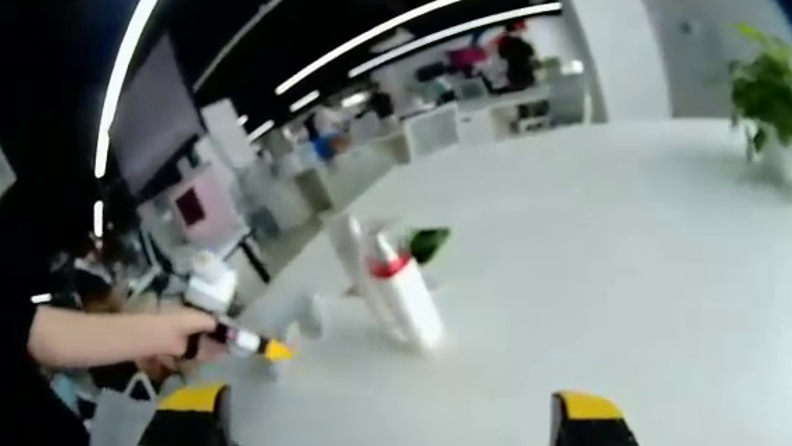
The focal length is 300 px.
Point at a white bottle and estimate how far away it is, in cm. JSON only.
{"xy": [398, 281], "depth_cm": 29.1}
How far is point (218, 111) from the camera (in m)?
3.75
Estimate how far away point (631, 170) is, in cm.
46.8
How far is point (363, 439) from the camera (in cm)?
26.8
